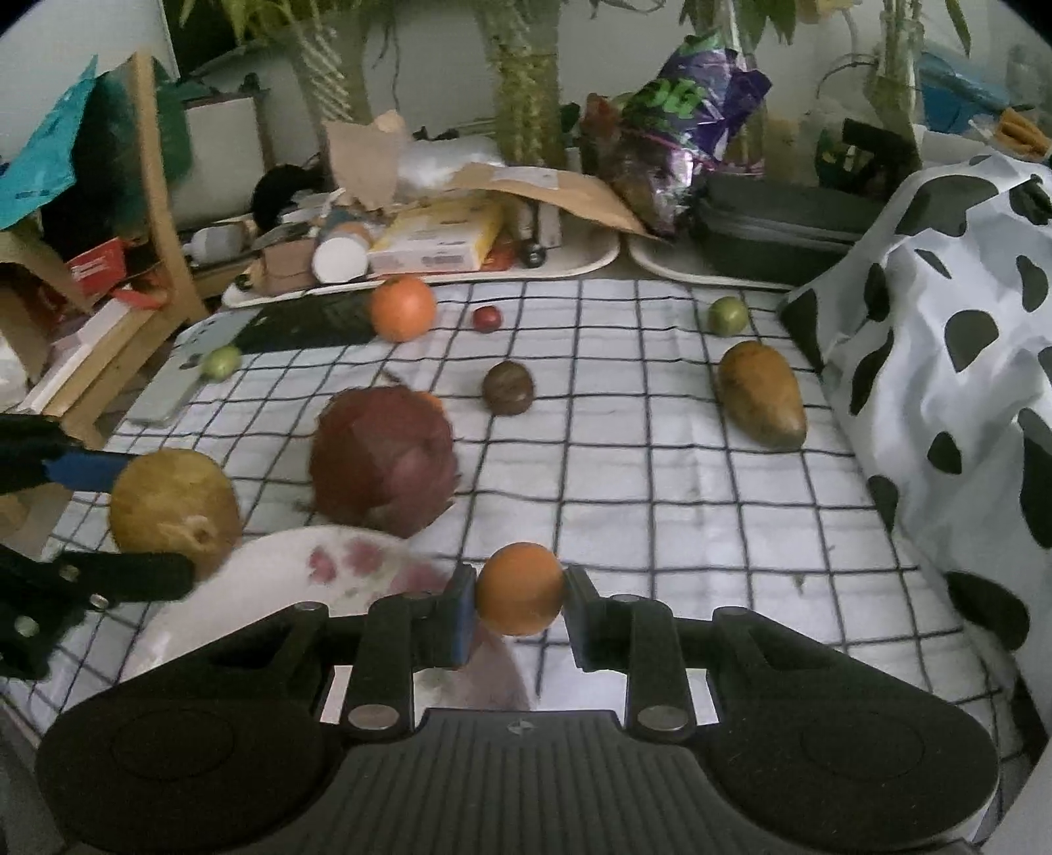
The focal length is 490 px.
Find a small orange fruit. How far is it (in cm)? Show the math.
Position in the image: (403, 307)
Edges: (371, 321), (433, 295)
Size in the image = √((433 − 371)² + (321 − 295)²) = 67 px
Real size ≈ 5.0 cm
Distance = focal length × real size ÷ size in the image = 490 × 5.0 ÷ 67 = 36.6 cm
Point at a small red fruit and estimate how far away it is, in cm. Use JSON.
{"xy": [487, 319], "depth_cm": 35.3}
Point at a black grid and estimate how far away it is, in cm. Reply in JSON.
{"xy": [626, 470], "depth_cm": 25.9}
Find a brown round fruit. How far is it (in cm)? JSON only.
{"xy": [173, 500], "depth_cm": 13.6}
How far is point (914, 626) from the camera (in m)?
0.17
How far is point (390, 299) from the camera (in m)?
0.34
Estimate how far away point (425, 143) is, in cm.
48.9
